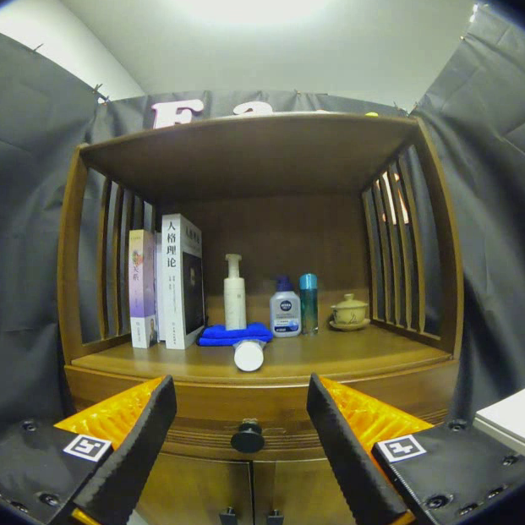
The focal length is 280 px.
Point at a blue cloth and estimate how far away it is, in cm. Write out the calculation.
Position in the image: (235, 334)
Opposite edges: (198, 337), (272, 332)
Span in the image = √((272 − 198)² + (337 − 332)²) = 74 px
Real span ≈ 13.4 cm
Distance = focal length × real span / span in the image = 280 × 13.4 / 74 = 50.7 cm
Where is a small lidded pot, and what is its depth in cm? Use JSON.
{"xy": [349, 312], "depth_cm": 53.1}
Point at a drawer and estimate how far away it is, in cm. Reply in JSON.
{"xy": [243, 407], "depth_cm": 28.7}
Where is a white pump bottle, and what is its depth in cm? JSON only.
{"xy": [235, 292], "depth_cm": 54.6}
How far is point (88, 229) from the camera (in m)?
0.90
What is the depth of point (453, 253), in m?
0.28
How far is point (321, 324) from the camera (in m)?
0.62
